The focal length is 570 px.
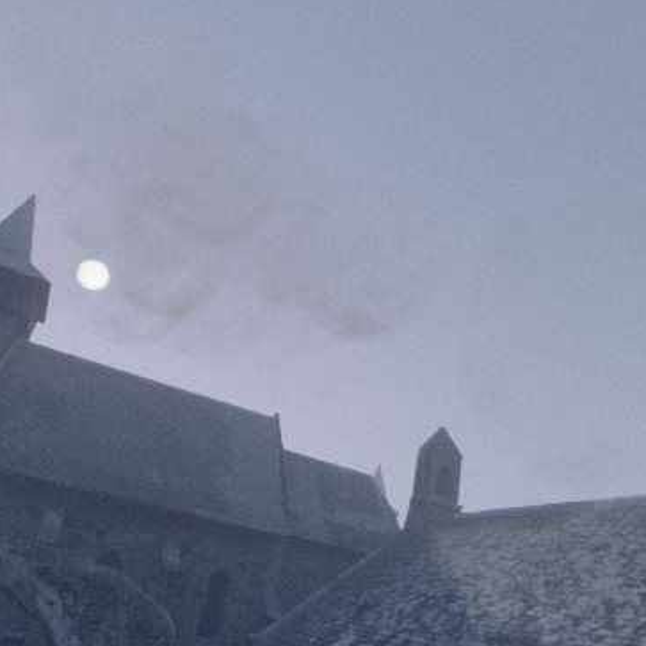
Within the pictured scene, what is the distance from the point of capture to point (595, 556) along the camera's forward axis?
45.3 ft

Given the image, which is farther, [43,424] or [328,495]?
[328,495]

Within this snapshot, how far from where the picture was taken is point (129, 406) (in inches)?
993

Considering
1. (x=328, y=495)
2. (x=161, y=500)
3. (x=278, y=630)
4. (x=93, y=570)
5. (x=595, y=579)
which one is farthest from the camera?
(x=328, y=495)

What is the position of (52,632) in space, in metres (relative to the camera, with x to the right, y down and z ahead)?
(-7.44, 8.63, 14.88)

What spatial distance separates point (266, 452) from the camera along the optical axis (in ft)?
88.3

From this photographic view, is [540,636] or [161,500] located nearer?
[540,636]

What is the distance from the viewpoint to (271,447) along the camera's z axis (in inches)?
1080

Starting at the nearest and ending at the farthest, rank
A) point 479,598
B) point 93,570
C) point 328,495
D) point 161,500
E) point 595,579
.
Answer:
point 595,579
point 479,598
point 93,570
point 161,500
point 328,495

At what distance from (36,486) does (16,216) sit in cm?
1345

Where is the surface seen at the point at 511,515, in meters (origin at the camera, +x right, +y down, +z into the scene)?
(6.78, 7.05, 19.51)

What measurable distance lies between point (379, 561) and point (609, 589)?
11.1 m

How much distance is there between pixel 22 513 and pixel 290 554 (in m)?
10.5

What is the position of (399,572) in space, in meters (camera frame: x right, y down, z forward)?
(2.77, 9.14, 19.47)

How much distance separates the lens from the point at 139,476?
72.5 ft

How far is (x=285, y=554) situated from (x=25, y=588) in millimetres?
10852

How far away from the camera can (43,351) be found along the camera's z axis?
1012 inches

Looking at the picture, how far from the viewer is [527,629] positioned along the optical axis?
12.1 m

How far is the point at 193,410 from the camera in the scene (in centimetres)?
2707

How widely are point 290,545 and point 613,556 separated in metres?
13.8

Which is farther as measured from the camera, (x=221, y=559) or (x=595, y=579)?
(x=221, y=559)

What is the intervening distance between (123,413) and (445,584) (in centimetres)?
1540

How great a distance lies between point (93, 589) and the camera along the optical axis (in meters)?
15.6
